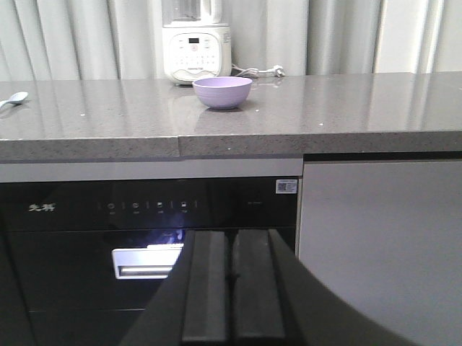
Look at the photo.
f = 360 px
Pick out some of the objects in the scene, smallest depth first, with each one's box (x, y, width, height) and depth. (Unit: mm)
1. black built-in disinfection cabinet: [0, 177, 297, 169], 735 mm
2. purple bowl: [193, 76, 59, 34], 752 mm
3. spoon: [0, 92, 28, 17], 897 mm
4. white blender: [162, 0, 70, 84], 1003 mm
5. white power cord: [232, 64, 53, 15], 1193 mm
6. white curtain: [0, 0, 462, 81], 1204 mm

